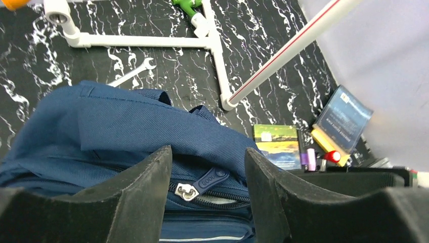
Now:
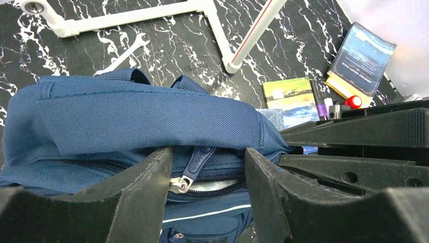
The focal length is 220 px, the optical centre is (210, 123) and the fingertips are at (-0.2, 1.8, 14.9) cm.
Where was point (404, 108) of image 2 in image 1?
[378, 171]
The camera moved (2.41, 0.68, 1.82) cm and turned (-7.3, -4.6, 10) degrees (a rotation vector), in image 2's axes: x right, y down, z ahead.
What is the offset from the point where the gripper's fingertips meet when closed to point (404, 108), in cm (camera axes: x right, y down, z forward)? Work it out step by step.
In image 1: (378, 171)
Lens distortion: too large to triangulate
Depth by eye ≈ 14.1 cm
Right of the camera ≈ 12.7 cm
Down from the camera ≈ -1.0 cm
Offset = (right, down, depth) − fingertips = (12.7, -1.0, 14.1) − (-0.2, 1.8, 14.9) = (12.9, -2.8, -0.8) cm
If I closed now, would that point be between the fingertips? no
